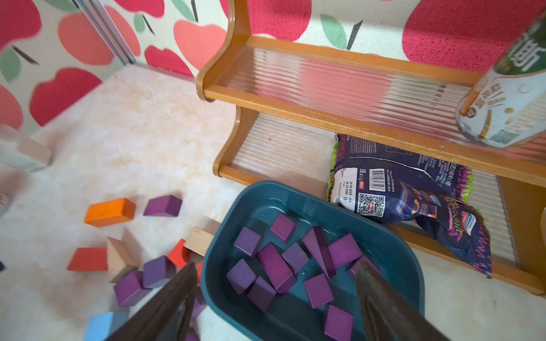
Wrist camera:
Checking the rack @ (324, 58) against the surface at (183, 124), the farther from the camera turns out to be the surface at (183, 124).
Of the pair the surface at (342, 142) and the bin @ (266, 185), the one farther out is the surface at (342, 142).
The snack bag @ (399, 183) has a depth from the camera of 25.8 cm.
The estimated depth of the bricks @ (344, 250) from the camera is 26.7 cm.
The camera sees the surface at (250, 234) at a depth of 28.3 cm.
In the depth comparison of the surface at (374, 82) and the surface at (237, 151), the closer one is the surface at (374, 82).
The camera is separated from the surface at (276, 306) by 26.1 cm.
